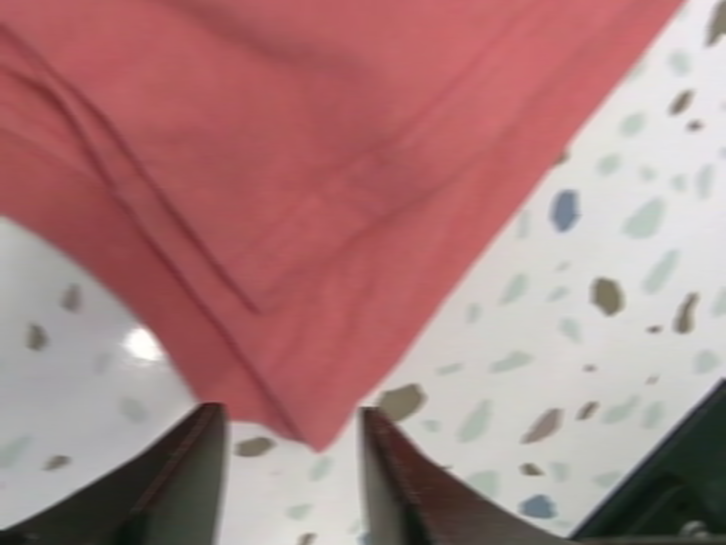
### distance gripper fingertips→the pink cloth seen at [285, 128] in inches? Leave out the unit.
3.6

